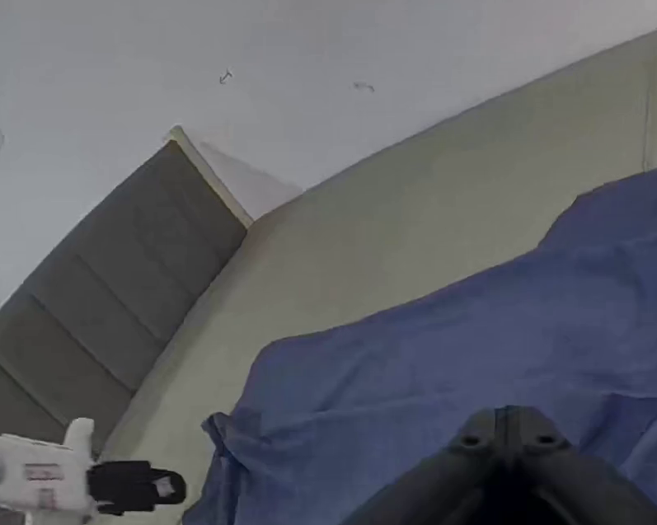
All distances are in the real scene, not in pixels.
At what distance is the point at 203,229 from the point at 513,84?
92.6cm

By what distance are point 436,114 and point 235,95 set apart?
1.845 feet

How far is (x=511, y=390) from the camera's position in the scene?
13.81 inches

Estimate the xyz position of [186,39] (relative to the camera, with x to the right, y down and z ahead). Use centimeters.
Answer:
(-43.0, -58.3, 119.3)

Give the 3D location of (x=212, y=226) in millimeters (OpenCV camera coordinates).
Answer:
(-345, -99, 1377)

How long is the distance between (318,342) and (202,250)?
0.79m

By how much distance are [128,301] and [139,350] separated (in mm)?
118

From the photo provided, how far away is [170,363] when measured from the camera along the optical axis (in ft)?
3.34

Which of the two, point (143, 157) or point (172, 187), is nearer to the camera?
point (172, 187)

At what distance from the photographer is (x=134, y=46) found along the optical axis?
50.19 inches

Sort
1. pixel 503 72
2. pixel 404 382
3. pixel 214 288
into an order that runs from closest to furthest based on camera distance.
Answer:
pixel 404 382
pixel 503 72
pixel 214 288

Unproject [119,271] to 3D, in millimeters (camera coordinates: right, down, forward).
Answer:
(-526, 30, 1125)

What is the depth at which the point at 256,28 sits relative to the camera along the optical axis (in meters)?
1.10

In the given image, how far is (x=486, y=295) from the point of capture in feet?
1.49

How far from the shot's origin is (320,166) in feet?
4.22

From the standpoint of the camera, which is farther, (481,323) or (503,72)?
(503,72)

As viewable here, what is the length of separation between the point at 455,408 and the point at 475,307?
0.12m

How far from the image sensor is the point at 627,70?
25.45 inches

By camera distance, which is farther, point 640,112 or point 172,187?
point 172,187

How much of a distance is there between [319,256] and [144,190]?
2.102 ft

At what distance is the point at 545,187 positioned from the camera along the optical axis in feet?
1.79

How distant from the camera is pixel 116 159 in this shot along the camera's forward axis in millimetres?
1606

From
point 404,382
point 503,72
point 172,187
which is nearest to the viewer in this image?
point 404,382
